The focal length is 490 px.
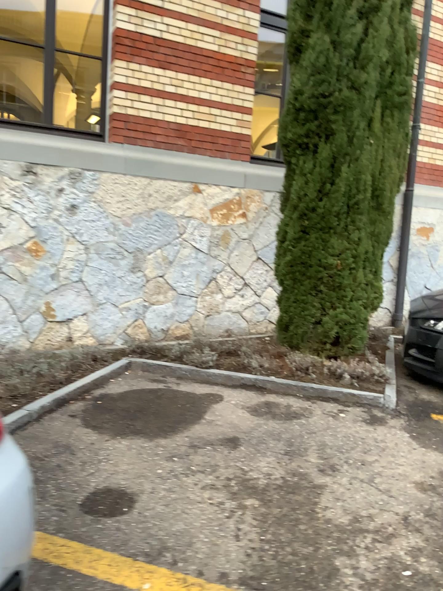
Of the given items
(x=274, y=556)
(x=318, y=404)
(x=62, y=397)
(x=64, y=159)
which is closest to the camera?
(x=274, y=556)

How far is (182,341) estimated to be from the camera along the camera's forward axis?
4.71 metres

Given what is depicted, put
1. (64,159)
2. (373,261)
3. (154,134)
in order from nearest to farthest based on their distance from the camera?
1. (373,261)
2. (64,159)
3. (154,134)

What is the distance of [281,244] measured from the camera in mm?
4246

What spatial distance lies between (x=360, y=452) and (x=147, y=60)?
4060mm

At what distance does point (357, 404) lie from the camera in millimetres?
3766

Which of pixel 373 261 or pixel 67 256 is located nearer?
pixel 373 261

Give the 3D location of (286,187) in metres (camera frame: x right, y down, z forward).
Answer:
(0.56, -0.88, 4.20)

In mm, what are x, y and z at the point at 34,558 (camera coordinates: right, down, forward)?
(-733, 1062, 1921)

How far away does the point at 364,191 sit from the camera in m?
4.00

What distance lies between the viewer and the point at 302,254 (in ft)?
13.5

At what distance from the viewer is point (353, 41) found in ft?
12.5

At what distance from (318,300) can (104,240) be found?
6.99 ft

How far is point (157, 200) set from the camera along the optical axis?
4.91 metres

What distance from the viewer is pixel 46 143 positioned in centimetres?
445

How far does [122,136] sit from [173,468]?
332 centimetres

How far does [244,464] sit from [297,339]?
1.69m

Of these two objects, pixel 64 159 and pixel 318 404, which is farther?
pixel 64 159

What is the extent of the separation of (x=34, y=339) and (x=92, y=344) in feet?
1.66

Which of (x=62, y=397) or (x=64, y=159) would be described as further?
(x=64, y=159)

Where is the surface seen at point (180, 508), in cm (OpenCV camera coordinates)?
(-19, 105, 233)

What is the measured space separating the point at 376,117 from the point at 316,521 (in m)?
3.09

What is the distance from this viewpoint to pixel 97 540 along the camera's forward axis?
2.06 metres
